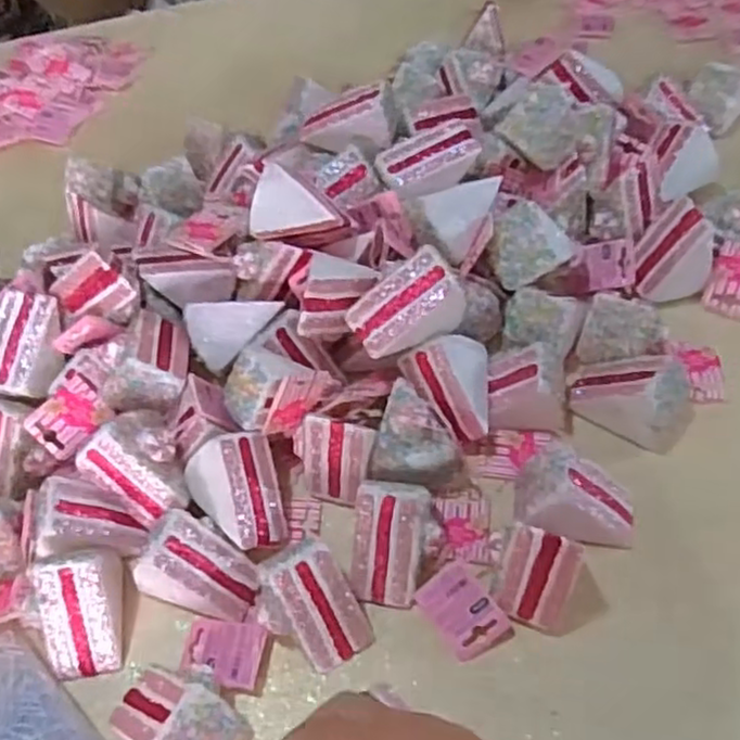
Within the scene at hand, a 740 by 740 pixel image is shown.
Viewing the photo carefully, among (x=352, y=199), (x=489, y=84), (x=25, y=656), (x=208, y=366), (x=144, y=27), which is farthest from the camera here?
(x=144, y=27)

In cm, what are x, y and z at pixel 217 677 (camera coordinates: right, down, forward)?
(-11.4, 22.9, 53.3)

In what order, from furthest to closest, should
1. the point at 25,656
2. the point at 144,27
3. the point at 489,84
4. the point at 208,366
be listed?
1. the point at 144,27
2. the point at 489,84
3. the point at 208,366
4. the point at 25,656

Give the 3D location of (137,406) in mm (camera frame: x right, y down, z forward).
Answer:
(-201, 33, 630)

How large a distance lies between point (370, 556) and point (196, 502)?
147 millimetres

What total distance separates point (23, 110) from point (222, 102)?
268 millimetres

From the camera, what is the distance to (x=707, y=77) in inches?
35.46

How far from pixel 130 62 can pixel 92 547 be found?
0.764 metres

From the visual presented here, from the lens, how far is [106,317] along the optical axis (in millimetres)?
664

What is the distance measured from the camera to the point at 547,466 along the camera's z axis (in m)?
0.574

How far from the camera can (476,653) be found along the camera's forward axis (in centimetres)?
54.2

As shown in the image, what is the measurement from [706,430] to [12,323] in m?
0.622

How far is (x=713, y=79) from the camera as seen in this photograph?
35.31 inches

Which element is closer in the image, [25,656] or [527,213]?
[25,656]

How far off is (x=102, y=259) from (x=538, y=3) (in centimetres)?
79.8

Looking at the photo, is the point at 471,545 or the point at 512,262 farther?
the point at 512,262

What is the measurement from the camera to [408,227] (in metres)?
0.706

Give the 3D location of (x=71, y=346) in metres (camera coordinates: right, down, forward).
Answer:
(-0.268, -0.019, 0.657)

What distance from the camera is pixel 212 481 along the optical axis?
58.1 centimetres

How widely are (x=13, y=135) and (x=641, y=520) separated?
0.899 m

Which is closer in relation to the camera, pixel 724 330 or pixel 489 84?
pixel 724 330

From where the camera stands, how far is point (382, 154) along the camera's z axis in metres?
0.752

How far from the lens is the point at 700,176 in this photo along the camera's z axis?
2.628 feet
